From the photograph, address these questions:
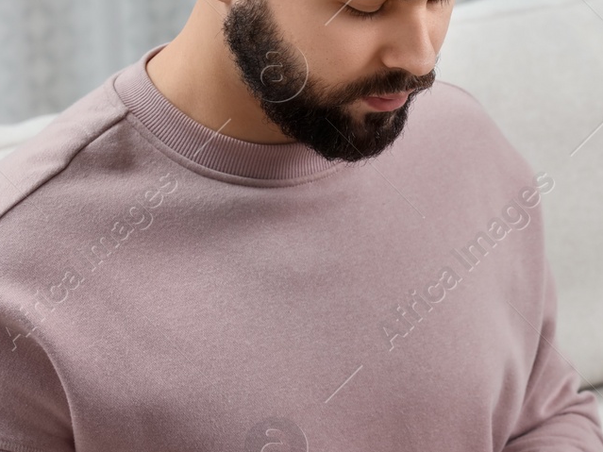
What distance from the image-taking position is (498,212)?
122cm

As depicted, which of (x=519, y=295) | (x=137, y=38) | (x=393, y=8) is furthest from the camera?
(x=137, y=38)

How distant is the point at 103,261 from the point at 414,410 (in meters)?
0.25

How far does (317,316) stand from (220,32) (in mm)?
210

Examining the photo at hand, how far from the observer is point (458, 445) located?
3.69 ft

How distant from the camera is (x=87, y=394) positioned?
1.00 meters

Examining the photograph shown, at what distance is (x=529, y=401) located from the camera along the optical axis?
1.28 meters

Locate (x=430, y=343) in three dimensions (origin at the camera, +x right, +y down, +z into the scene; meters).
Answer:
(0.10, 0.09, 1.11)

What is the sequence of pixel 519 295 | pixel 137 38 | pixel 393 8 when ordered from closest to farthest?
pixel 393 8, pixel 519 295, pixel 137 38

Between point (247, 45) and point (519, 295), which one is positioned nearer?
point (247, 45)

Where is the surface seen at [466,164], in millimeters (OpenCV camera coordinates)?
(135, -50, 1226)

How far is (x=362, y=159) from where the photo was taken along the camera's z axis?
104 centimetres

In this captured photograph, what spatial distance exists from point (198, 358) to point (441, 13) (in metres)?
0.28

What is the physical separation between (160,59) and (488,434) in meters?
0.37

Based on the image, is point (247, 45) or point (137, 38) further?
point (137, 38)

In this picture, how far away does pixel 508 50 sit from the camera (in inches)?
68.7

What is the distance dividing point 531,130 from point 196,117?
73cm

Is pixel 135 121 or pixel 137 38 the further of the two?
pixel 137 38

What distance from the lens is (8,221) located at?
1013 millimetres

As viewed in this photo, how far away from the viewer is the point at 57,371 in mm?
992

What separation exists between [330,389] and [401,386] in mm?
61

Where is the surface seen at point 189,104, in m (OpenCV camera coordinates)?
(-0.08, -0.08, 1.07)

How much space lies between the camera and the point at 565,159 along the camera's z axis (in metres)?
1.73
